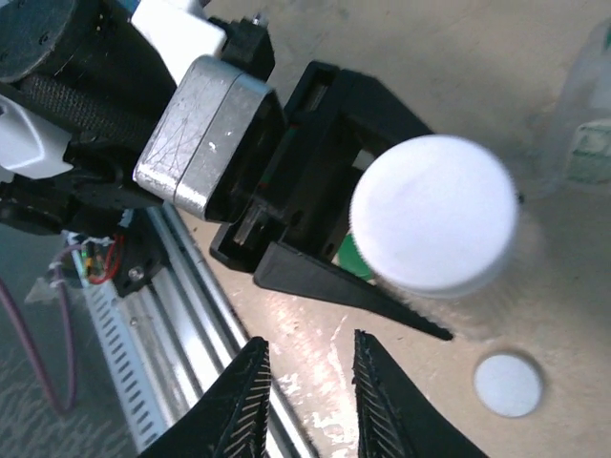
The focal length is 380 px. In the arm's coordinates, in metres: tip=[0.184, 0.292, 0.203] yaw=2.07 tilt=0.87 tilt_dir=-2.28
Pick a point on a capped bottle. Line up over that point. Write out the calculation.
Capped bottle: at (434, 226)
Spot straight below the gripper: (420, 349)
Gap right in the image ≈ 0.033 m
Gap up in the image ≈ 0.029 m
Image right, in the arm's axes = (cos(yaw), sin(yaw)) = (cos(2.07), sin(2.07)) = (-0.479, 0.878)
Image up, in the arm's axes = (-sin(yaw), cos(yaw)) = (-0.878, -0.479)
Move = gap right * image right + gap up * image up = 0.033 * (-0.479, 0.878) + 0.029 * (-0.878, -0.479) = (-0.041, 0.015) m
New position = tip + move = (0.184, 0.292) + (-0.041, 0.015) = (0.143, 0.307) m
Distance to move = sqrt((-0.041)^2 + 0.015^2) = 0.044 m
Lined up to begin with (within 0.02 m)? 0.044 >= 0.02, so no
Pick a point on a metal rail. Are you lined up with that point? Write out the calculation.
Metal rail: at (173, 316)
Spot straight below the gripper: (420, 349)
Gap right in the image ≈ -0.236 m
Gap up in the image ≈ 0.032 m
Image right, in the arm's axes = (cos(yaw), sin(yaw)) = (cos(2.07), sin(2.07)) = (-0.479, 0.878)
Image up, in the arm's axes = (-sin(yaw), cos(yaw)) = (-0.878, -0.479)
Move = gap right * image right + gap up * image up = -0.236 * (-0.479, 0.878) + 0.032 * (-0.878, -0.479) = (0.085, -0.223) m
New position = tip + move = (0.184, 0.292) + (0.085, -0.223) = (0.269, 0.069) m
Distance to move = sqrt(0.085^2 + (-0.223)^2) = 0.239 m
Lined up (within 0.02 m)? 0.239 >= 0.02, so no
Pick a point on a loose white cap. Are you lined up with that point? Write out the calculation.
Loose white cap: at (508, 385)
Spot straight below the gripper: (420, 349)
Gap right in the image ≈ 0.053 m
Gap up in the image ≈ -0.022 m
Image right, in the arm's axes = (cos(yaw), sin(yaw)) = (cos(2.07), sin(2.07)) = (-0.479, 0.878)
Image up, in the arm's axes = (-sin(yaw), cos(yaw)) = (-0.878, -0.479)
Move = gap right * image right + gap up * image up = 0.053 * (-0.479, 0.878) + (-0.022) * (-0.878, -0.479) = (-0.006, 0.057) m
New position = tip + move = (0.184, 0.292) + (-0.006, 0.057) = (0.178, 0.349) m
Distance to move = sqrt((-0.006)^2 + 0.057^2) = 0.057 m
Lined up (within 0.02 m)? 0.057 >= 0.02, so no
